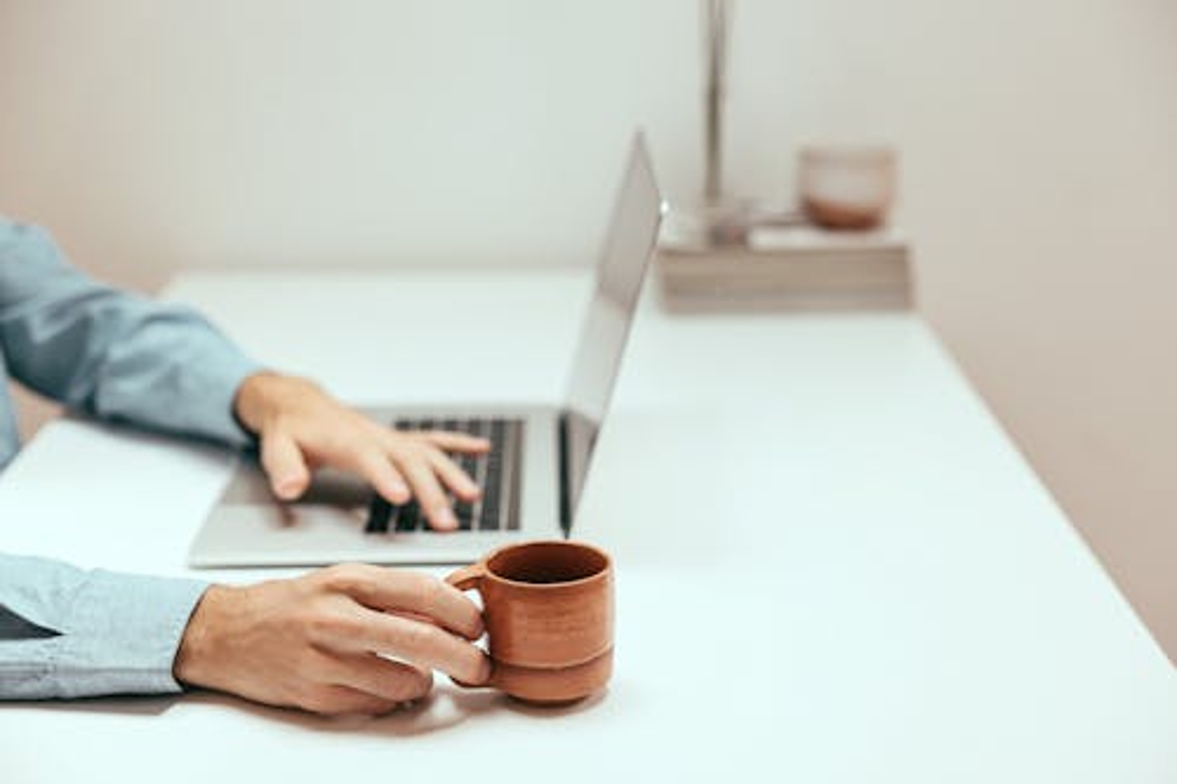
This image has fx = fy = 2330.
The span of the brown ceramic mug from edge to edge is 6 cm.
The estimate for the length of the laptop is 36 cm.
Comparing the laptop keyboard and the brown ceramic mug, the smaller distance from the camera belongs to the brown ceramic mug.
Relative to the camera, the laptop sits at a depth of 146 cm.
